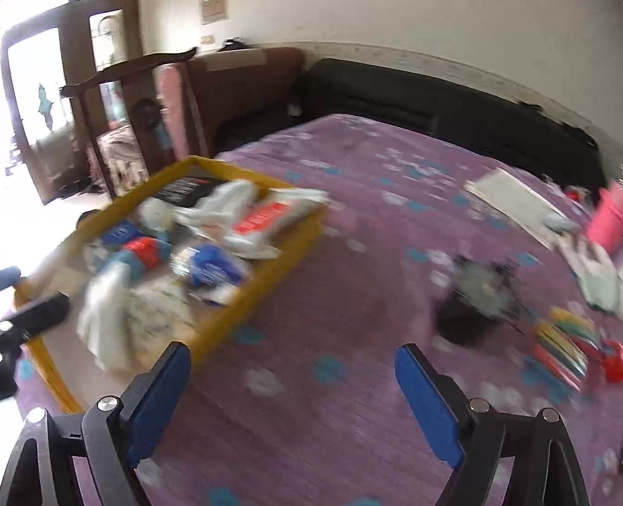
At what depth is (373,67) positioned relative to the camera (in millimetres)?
1370

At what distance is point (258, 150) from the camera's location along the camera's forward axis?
1.632 feet

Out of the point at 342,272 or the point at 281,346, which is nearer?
the point at 281,346

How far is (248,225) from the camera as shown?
0.871 ft

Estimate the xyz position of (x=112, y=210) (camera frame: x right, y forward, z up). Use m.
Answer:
(-0.254, 0.297, 0.059)

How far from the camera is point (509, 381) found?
7.57 inches

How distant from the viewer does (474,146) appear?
3.876ft

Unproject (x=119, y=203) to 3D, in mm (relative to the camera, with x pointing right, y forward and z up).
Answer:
(-248, 304, 68)

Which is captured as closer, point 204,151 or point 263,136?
point 204,151

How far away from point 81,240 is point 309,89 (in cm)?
163.1

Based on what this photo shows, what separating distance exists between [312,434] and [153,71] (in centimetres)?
96.2

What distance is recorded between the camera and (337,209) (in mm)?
368

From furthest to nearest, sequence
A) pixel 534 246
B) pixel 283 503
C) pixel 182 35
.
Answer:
pixel 182 35, pixel 534 246, pixel 283 503

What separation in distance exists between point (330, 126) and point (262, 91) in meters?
1.06

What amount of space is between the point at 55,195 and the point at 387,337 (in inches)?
126.50

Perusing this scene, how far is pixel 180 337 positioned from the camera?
7.60 inches

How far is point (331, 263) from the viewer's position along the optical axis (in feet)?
0.97

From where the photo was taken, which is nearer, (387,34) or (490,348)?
(490,348)

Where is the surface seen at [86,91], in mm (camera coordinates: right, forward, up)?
(-606, 499, 465)

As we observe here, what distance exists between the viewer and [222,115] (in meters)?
1.28

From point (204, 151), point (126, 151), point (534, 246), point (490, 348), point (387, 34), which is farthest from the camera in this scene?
point (126, 151)

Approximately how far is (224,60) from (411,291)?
1.45 metres

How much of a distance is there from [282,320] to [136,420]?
0.609 ft
